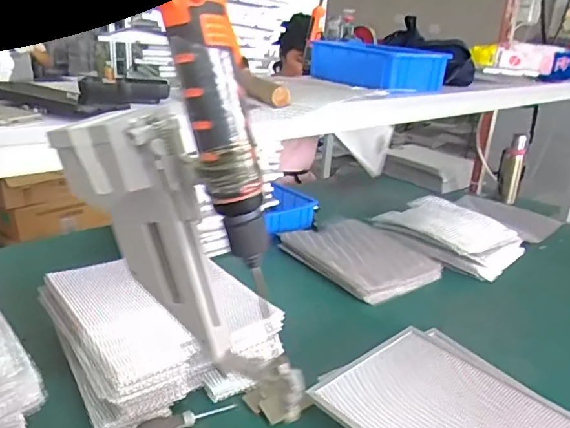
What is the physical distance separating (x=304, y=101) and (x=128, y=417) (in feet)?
2.109

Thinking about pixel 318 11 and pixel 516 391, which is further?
pixel 318 11

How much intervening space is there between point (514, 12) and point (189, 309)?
5.758 feet

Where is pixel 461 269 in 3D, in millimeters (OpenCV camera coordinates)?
(438, 139, 1256)

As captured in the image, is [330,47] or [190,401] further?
[330,47]

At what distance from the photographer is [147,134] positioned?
0.308 m

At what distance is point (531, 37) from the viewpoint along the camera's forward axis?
1777 mm

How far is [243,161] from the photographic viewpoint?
0.963ft

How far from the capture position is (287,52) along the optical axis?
183.6 cm

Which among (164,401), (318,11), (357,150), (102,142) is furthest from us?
(357,150)

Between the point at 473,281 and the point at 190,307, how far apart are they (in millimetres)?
1076

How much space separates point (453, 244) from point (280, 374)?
1006 mm

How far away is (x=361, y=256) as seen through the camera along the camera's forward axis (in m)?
1.247

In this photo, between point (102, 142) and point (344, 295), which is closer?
point (102, 142)

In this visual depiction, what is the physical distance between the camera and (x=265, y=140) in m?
1.233

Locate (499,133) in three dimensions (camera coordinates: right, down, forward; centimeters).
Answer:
(75.7, -28.3, 178.5)

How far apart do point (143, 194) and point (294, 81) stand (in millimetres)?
727

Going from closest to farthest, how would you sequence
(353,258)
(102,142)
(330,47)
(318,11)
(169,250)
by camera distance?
1. (102,142)
2. (169,250)
3. (330,47)
4. (353,258)
5. (318,11)

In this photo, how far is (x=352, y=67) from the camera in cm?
97.6

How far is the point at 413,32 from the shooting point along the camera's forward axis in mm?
1071

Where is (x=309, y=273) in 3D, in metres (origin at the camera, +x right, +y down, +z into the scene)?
(0.056, 0.134, 1.137)

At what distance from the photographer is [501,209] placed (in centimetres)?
173.6

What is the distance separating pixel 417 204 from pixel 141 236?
127.7cm
